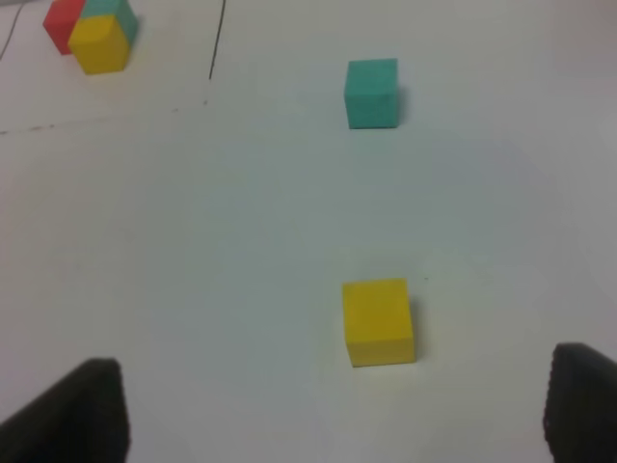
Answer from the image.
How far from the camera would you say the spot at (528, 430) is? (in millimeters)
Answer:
About 337 mm.
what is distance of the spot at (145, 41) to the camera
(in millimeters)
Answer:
About 634 mm.
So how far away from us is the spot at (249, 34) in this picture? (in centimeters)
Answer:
About 61.3 cm.
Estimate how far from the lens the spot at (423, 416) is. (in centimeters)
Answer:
About 35.1 cm.
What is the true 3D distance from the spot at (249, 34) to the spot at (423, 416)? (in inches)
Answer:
About 17.0 in.
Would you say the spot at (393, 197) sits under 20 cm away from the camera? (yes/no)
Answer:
No.
